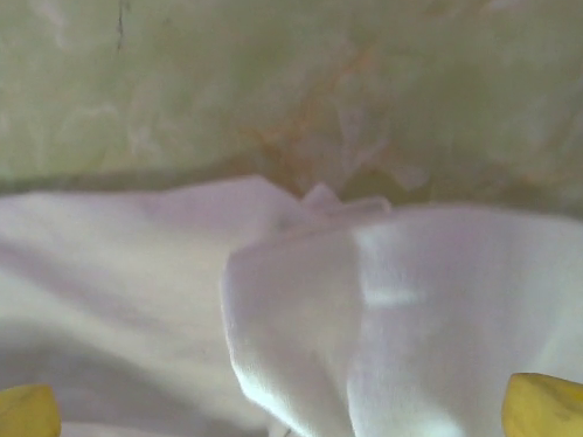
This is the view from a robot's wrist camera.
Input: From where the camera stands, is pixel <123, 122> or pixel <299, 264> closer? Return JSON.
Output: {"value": "pixel <299, 264>"}
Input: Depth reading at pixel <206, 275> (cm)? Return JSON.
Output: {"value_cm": 19.5}
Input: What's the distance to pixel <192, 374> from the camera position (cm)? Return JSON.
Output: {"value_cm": 19.7}
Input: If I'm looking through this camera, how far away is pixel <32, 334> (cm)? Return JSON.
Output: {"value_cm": 20.8}
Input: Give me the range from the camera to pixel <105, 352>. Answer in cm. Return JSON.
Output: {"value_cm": 20.4}
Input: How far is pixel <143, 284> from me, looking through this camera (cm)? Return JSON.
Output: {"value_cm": 20.2}
